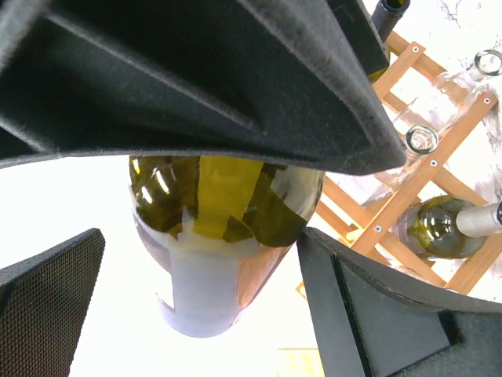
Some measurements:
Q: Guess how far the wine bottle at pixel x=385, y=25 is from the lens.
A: Approximately 36.8cm.
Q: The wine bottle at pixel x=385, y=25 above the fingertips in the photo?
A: Yes.
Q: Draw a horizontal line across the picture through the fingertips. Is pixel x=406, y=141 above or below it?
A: In the picture, pixel x=406, y=141 is above the fingertips.
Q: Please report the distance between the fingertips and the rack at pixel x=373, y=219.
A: 30.4cm away.
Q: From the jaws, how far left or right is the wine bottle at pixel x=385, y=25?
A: Maybe 19.4cm right.
